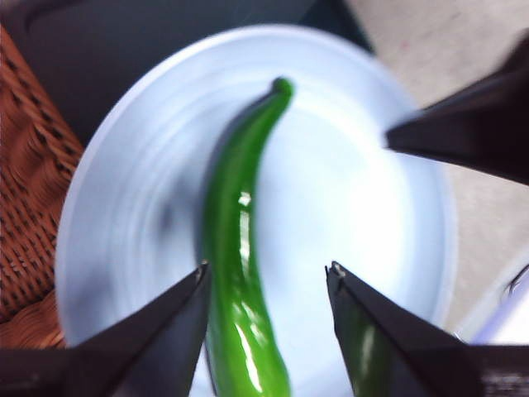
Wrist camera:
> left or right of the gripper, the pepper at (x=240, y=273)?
left
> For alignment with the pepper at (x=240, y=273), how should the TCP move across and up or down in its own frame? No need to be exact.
15 millimeters left / 28 millimeters down
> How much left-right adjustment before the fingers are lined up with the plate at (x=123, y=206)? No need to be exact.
71 millimeters left
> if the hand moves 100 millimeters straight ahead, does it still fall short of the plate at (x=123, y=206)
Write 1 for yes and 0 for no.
0
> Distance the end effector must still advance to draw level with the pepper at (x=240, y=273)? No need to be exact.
46 millimeters
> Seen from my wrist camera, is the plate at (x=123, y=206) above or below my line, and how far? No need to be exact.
4 millimeters up
